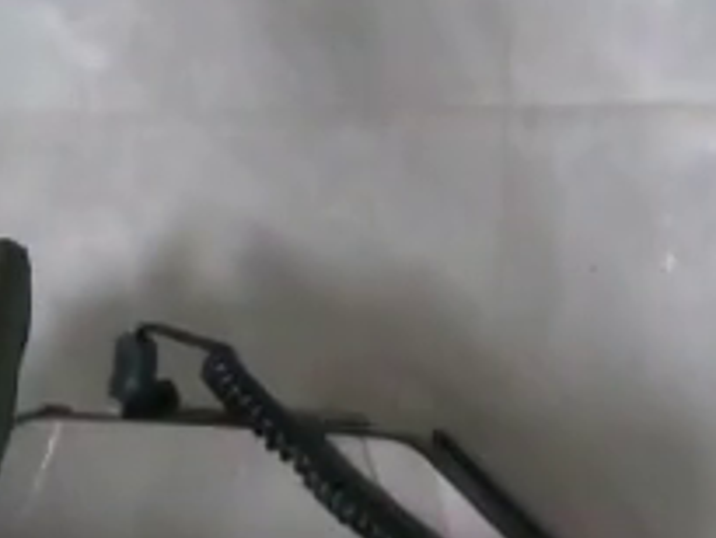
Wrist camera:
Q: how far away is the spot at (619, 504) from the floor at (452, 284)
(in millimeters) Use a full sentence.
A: From the floor at (452, 284) to the spot at (619, 504) it is 195 mm.
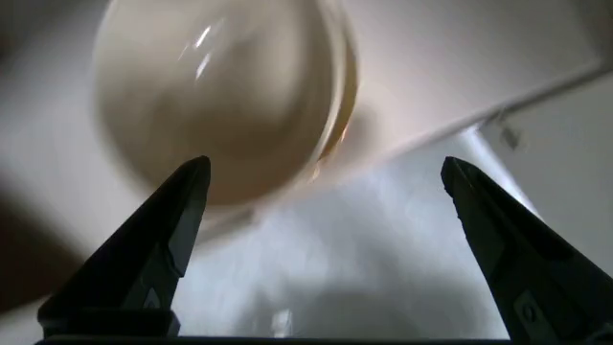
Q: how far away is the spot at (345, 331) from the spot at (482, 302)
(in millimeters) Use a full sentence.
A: From the spot at (482, 302) to the spot at (345, 331) it is 281 mm.
